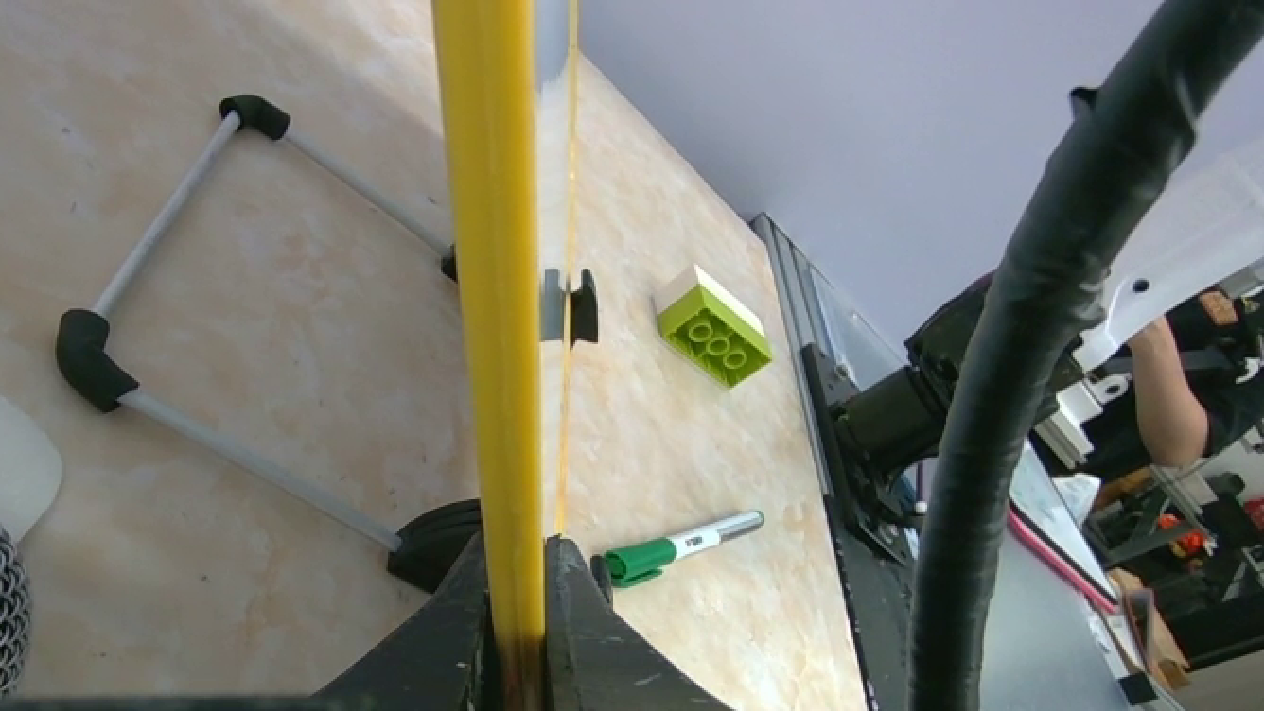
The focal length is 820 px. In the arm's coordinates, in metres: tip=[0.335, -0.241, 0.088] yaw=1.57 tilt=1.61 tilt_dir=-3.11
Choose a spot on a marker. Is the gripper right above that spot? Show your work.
Marker: at (638, 562)
Where the gripper would land: (314, 709)
Error right in the picture ≈ 0.115 m
Error up in the picture ≈ 0.092 m
Picture right, in the arm's axes = (cos(yaw), sin(yaw)) = (cos(1.57), sin(1.57)) = (0.001, 1.000)
Picture up, in the arm's axes = (-sin(yaw), cos(yaw)) = (-1.000, 0.001)
Move = error right × picture right + error up × picture up = 0.115 × (0.001, 1.000) + 0.092 × (-1.000, 0.001) = (-0.092, 0.115) m
Goal = tip + move = (0.335, -0.241) + (-0.092, 0.115) = (0.243, -0.126) m
Distance to move = √((-0.092)² + 0.115²) = 0.147 m
Lined up (within 0.02 m)? 0.147 ≥ 0.02, so no
